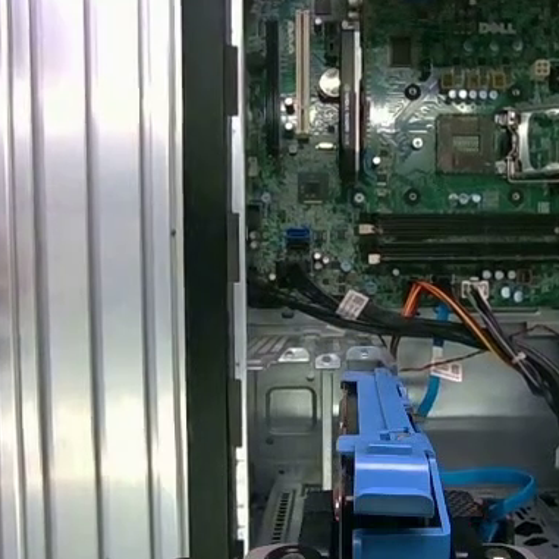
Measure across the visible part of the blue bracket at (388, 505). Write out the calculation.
Physical size: about 2.1 cm
Edge pixels: (354, 508), (444, 501)
Size in pixels = sqrt((444 - 354)^2 + (508 - 501)^2) = 90 px
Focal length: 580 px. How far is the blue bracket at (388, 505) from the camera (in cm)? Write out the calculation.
Distance = focal length * physical size / size in pixels = 580 * 2.1 / 90 = 13.5 cm
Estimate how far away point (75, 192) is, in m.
0.433
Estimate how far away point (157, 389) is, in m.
0.438
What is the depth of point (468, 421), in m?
0.444
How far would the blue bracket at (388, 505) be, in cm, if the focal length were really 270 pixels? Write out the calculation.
Distance = focal length * physical size / size in pixels = 270 * 2.1 / 90 = 6.3 cm
